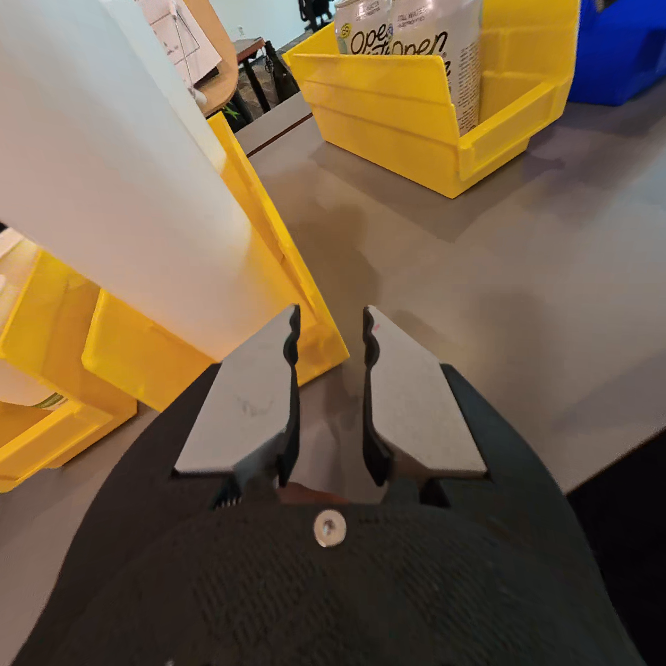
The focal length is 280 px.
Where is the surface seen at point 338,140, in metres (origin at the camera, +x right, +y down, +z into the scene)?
(0.007, -0.252, 0.365)

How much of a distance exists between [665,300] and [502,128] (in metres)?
0.15

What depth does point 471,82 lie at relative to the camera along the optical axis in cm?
21.5

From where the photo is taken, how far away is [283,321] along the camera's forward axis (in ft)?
0.38

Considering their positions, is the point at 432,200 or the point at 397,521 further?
the point at 432,200

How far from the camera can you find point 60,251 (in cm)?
9.5

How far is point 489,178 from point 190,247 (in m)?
0.26

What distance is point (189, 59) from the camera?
32.1 centimetres

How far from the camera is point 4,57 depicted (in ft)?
0.20

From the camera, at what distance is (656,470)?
14.5cm

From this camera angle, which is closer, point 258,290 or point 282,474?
point 282,474

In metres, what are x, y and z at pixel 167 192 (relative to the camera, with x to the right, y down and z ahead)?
(-0.058, -0.049, 0.097)

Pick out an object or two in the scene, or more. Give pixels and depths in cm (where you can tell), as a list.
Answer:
- yellow bin (284, 288): 16.3 cm
- paper cup (25, 382)
- blue bin (620, 54): 21.4 cm
- white bottle (108, 173): 8.3 cm
- grey table (486, 288): 18.8 cm

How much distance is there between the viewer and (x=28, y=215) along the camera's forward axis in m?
0.08

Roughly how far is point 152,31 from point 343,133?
0.721 ft

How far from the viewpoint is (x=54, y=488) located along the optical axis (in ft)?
0.74

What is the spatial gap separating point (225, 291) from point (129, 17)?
16.3 cm

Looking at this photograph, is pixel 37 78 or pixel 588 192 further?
pixel 588 192
